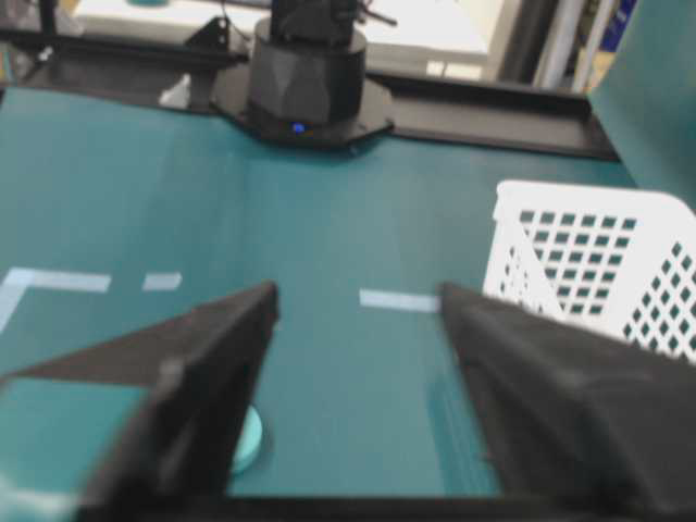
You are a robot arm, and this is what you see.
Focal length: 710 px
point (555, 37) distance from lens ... 2.822 m.
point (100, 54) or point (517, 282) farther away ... Point (100, 54).
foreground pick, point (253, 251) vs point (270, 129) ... Point (253, 251).
